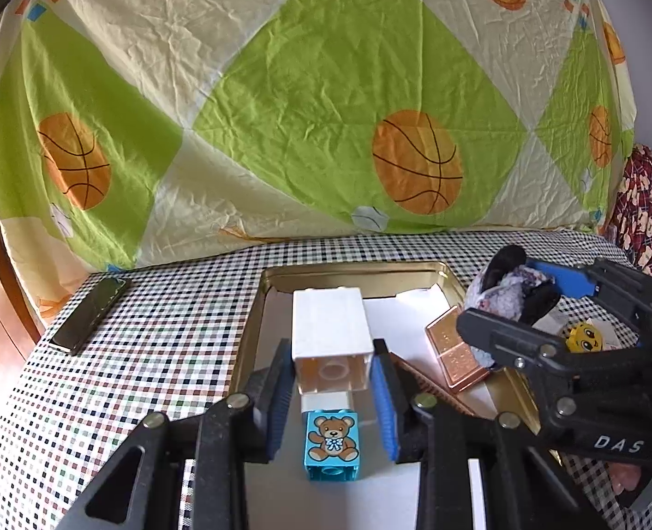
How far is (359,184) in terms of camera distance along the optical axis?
0.379 meters

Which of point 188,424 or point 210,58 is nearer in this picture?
point 188,424

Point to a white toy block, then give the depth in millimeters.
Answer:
(331, 334), 110 millimeters

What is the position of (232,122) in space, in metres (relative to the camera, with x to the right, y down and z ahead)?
(-0.118, -0.181, 0.310)

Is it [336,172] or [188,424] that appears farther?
[336,172]

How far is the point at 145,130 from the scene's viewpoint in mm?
293

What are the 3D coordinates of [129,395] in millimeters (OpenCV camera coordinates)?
(-184, 119, 194)

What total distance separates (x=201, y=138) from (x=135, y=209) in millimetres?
142

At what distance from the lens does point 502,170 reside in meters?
0.398

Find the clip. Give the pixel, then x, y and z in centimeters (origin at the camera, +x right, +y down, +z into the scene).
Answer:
(511, 293), at (9.4, 1.4, 12.1)

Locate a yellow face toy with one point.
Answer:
(582,337)

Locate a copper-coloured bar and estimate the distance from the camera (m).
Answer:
[455,351], 0.208 m

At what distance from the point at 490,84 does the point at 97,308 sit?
2.192ft

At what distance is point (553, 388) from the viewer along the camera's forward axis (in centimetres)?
6.5

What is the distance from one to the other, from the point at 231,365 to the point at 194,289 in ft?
0.495

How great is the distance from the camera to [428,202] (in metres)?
0.406

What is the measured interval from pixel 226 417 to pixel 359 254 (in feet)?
1.164

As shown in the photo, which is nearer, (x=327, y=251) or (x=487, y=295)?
(x=487, y=295)

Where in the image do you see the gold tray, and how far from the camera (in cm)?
(340, 272), 29.7 cm

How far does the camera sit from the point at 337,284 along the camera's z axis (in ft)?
0.997

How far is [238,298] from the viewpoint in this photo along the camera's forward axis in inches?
12.89

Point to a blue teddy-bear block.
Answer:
[331, 445]

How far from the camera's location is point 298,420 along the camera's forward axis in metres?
0.183
